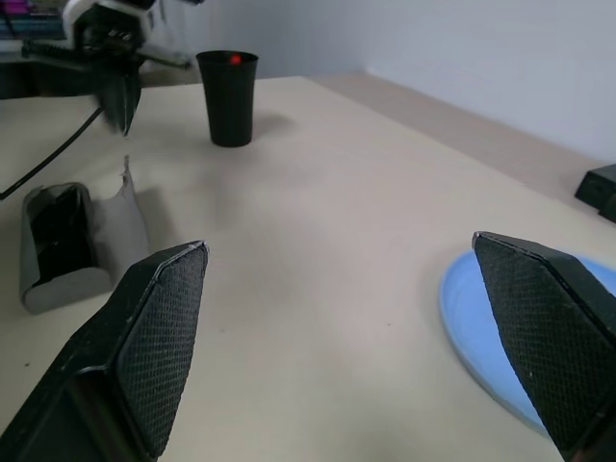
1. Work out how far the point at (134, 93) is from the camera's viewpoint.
The point at (134, 93) sits about 13.4 in away.
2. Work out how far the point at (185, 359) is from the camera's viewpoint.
The point at (185, 359) sits about 3.2 in away.
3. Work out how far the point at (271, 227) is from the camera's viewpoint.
The point at (271, 227) sits about 15.1 in away.
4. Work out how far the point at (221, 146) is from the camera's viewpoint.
The point at (221, 146) sits about 21.1 in away.
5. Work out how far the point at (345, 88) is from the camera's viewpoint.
The point at (345, 88) sits about 33.4 in away.
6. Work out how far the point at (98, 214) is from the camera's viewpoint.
The point at (98, 214) sits about 14.8 in away.
